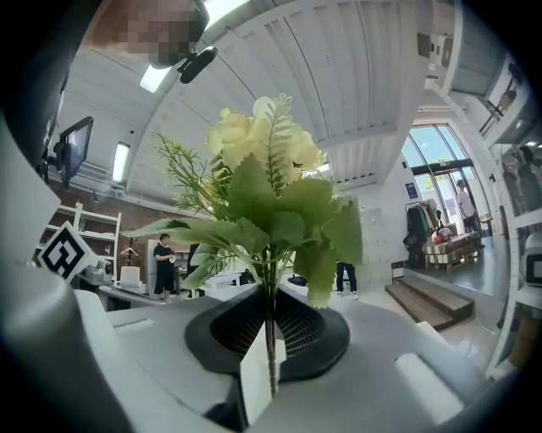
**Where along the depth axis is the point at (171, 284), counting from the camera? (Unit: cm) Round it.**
251

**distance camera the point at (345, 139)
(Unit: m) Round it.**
1.71

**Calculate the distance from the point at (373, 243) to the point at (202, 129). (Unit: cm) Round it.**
390

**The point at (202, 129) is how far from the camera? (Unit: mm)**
1524

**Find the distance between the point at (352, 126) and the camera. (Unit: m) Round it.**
1.57

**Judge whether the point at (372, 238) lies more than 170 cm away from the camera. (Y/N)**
Y.

